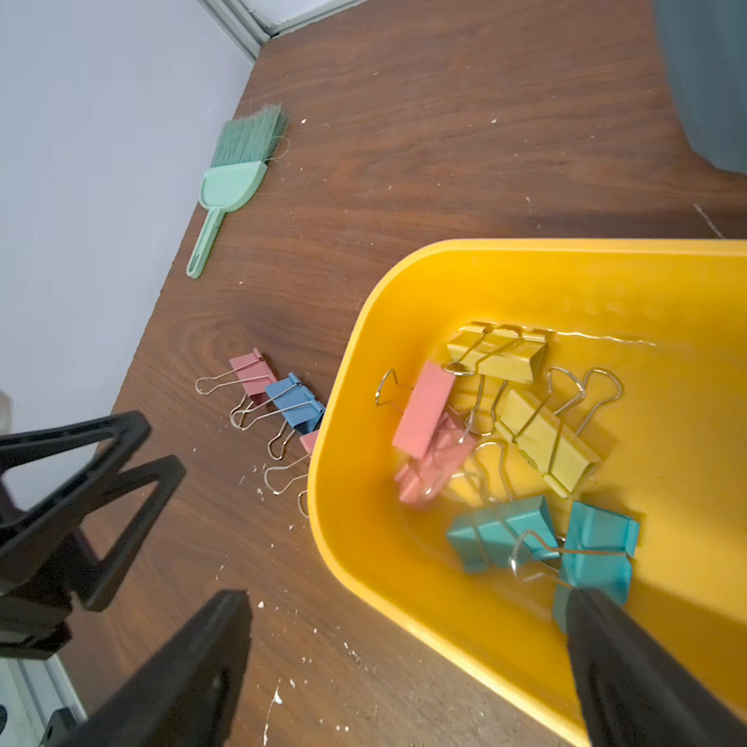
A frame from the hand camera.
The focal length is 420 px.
**Question:** Which way sideways should the yellow clip at (497, 351) move so that it sits halfway across the photo horizontally?
Options: right | left
**Answer:** left

**Question:** How should the gripper move sideways to get away from the pink clip at (435, 382): to the left or to the right?
Options: right | left
**Answer:** left

**Question:** gripper goes 30 centimetres forward, fingertips short of the pink clip at (435, 382)?
Options: Yes | No
**Answer:** No

**Question:** If the gripper travels 9 centimetres the way it's pointing, do its fingertips stop short of the point level with the yellow clip at (497, 351)?
Options: No | Yes
**Answer:** Yes

